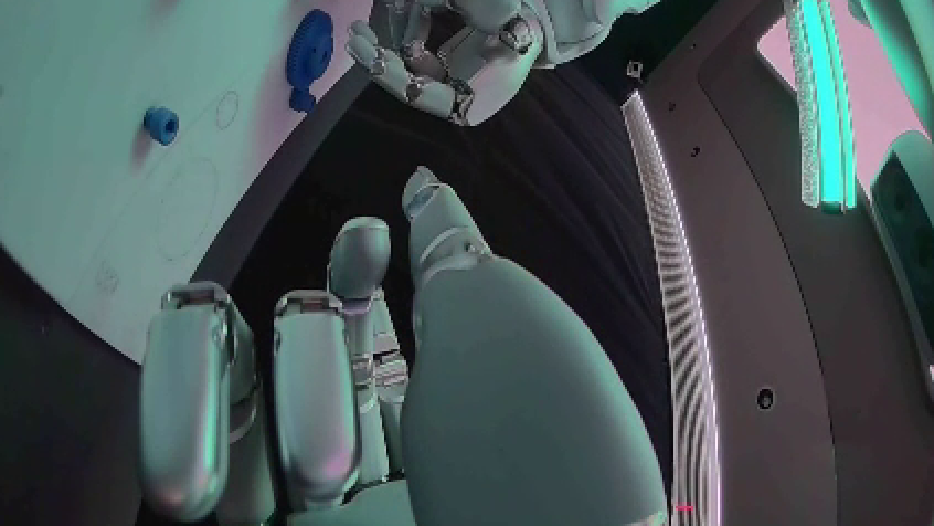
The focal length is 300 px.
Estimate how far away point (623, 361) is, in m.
1.022
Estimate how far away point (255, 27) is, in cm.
13.7
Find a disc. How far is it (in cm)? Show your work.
Location: (310, 49)
Edge pixels: (296, 88), (326, 14)
Size in pixels = √((326 − 296)² + (88 − 14)²) = 80 px
Physical size ≈ 5.7 cm
Distance = focal length × physical size ÷ size in pixels = 300 × 5.7 ÷ 80 = 21.4 cm
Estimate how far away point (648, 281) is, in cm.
135.3
